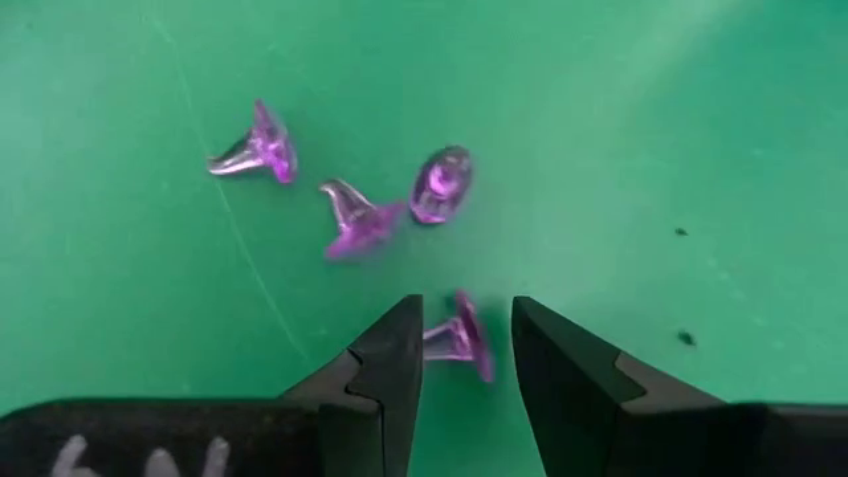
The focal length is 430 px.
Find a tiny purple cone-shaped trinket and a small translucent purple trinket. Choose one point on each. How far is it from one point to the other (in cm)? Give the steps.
Tiny purple cone-shaped trinket: at (263, 150), depth ≈ 12.0 cm
Small translucent purple trinket: at (443, 183), depth ≈ 12.3 cm
Offset in the image plane ≈ 5.1 cm
Depth offset = 12.3 - 12.0 = 0.3 cm
Straight-line distance = √(offset in the image plane² + depth offset²) = √(5.1² + 0.3²) = 5.1 cm
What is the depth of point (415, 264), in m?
0.119
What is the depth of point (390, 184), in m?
0.122
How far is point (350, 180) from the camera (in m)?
0.121
